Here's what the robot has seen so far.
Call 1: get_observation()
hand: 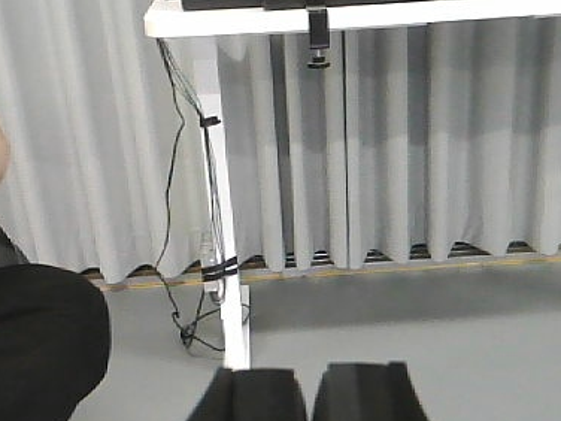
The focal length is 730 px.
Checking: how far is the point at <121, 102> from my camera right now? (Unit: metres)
1.92
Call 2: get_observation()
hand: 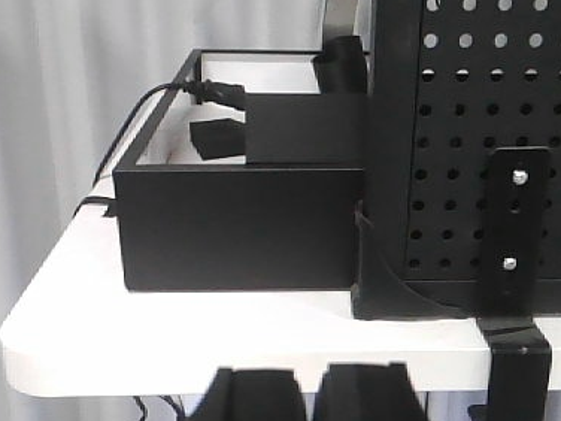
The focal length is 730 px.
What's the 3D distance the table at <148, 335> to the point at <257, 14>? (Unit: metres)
0.80
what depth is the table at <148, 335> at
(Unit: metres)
0.38
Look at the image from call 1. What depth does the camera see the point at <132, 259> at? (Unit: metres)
2.10
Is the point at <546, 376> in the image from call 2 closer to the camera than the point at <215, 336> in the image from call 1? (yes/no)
Yes.
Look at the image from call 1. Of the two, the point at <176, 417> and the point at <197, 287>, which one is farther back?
point at <197, 287>
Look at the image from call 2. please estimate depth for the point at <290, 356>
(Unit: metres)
0.37
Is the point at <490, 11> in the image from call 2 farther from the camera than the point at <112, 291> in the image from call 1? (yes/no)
No.
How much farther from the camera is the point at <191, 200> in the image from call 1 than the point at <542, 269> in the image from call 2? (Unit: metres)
1.66
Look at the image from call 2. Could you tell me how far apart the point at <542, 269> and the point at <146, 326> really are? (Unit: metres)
0.21
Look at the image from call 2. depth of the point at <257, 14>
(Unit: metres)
1.10
